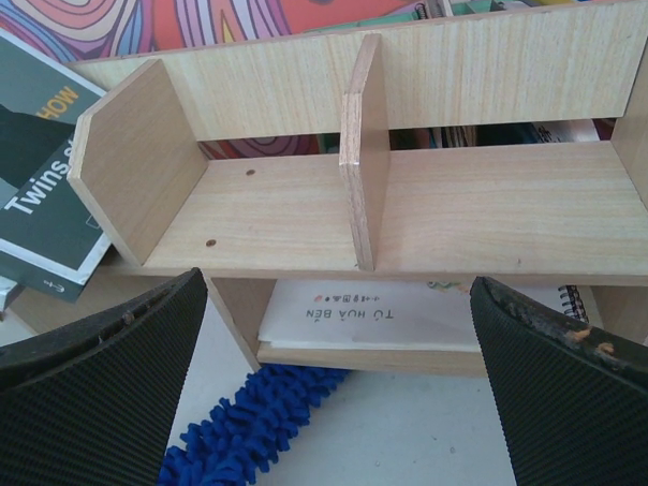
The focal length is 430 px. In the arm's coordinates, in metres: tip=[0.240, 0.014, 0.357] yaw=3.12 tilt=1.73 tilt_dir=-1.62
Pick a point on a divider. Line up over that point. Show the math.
Divider: pixel (366, 150)
Where the gripper would land: (374, 420)
Gap right in the image ≈ 0.011 m
Gap up in the image ≈ 0.123 m
Image right, in the arm's axes = (cos(yaw), sin(yaw)) = (cos(3.12), sin(3.12)) = (-1.000, 0.022)
Image up, in the arm's axes = (-sin(yaw), cos(yaw)) = (-0.022, -1.000)
Move = gap right × image right + gap up × image up = 0.011 × (-1.000, 0.022) + 0.123 × (-0.022, -1.000) = (-0.014, -0.123) m
Goal = tip + move = (0.240, 0.014) + (-0.014, -0.123) = (0.226, -0.109) m
Distance to move = √((-0.014)² + (-0.123)²) = 0.124 m
Lined up already (within 0.02 m)? 0.124 ≥ 0.02, so no
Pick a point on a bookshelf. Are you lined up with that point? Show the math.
Bookshelf: pixel (575, 212)
Where the gripper would land: (374, 420)
Gap right in the image ≈ 0.149 m
Gap up in the image ≈ 0.132 m
Image right, in the arm's axes = (cos(yaw), sin(yaw)) = (cos(3.12), sin(3.12)) = (-1.000, 0.022)
Image up, in the arm's axes = (-sin(yaw), cos(yaw)) = (-0.022, -1.000)
Move = gap right × image right + gap up × image up = 0.149 × (-1.000, 0.022) + 0.132 × (-0.022, -1.000) = (-0.152, -0.129) m
Goal = tip + move = (0.240, 0.014) + (-0.152, -0.129) = (0.088, -0.115) m
Distance to move = √((-0.152)² + (-0.129)²) = 0.199 m
Lined up (within 0.02 m)? 0.199 ≥ 0.02, so no
